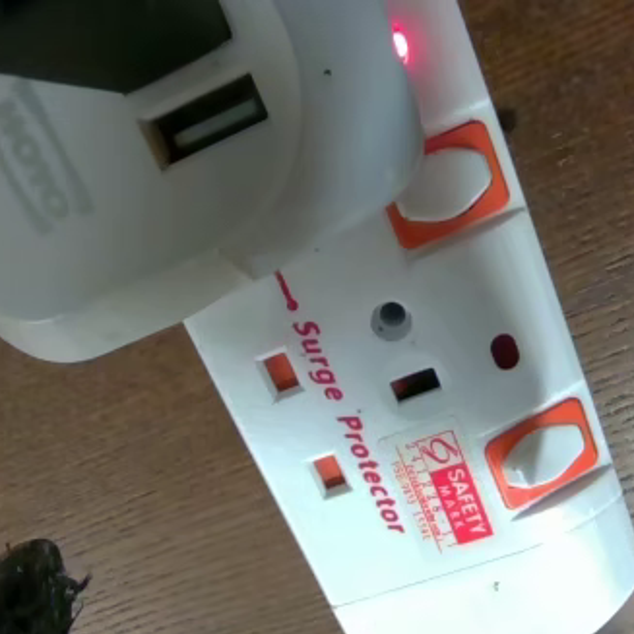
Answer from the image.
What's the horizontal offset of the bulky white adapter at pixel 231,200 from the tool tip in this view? Left: 1.6 centimetres.
